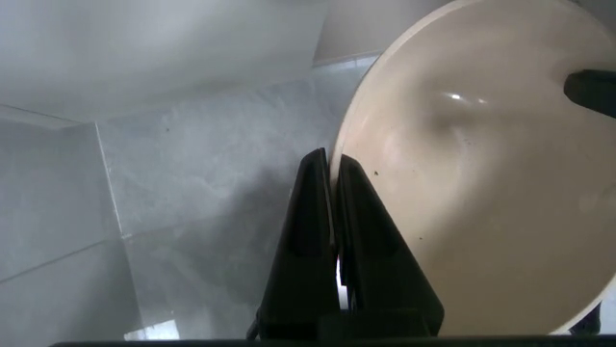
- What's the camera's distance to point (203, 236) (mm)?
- 668 millimeters or so.
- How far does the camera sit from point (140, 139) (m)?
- Maybe 0.637 meters.
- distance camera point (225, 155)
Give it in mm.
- About 660 millimeters.
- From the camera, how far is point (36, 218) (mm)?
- Roughly 451 millimeters.
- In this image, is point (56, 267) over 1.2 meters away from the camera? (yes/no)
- no
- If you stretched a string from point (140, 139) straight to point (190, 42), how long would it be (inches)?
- I'd say 15.5 inches.
